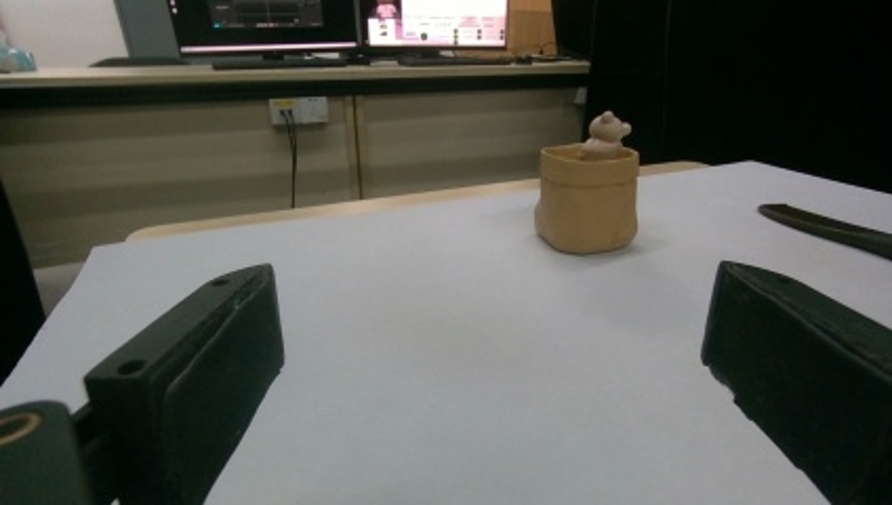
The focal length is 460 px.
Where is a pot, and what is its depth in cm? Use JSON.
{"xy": [585, 196], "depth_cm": 35.4}
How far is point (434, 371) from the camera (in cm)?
24.5
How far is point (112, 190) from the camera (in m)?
1.307
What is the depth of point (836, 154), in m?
0.922
